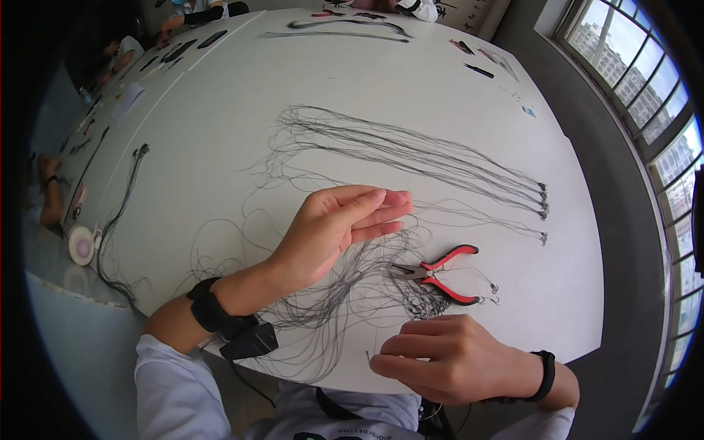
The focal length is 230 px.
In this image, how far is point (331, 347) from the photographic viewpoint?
22.6cm

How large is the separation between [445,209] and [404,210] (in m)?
0.11

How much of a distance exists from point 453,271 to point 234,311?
25.5cm

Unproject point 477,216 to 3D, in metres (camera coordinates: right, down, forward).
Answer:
(0.162, -0.009, 0.305)

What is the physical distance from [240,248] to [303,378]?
0.18 m

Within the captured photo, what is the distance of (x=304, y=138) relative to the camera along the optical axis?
1.043ft

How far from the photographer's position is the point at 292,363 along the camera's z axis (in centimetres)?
21.2

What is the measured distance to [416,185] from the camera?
30.8 cm

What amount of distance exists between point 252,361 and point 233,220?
183mm

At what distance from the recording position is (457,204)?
0.31 m

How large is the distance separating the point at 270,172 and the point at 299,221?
15.4 cm

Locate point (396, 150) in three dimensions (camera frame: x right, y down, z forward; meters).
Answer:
(0.045, -0.110, 0.329)

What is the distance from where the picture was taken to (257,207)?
274 millimetres

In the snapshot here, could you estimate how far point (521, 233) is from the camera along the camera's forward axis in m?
0.31

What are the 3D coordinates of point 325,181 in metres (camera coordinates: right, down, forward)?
(-0.054, -0.054, 0.293)

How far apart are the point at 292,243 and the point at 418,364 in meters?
0.13

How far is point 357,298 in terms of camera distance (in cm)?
24.8

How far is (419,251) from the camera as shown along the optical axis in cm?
27.6
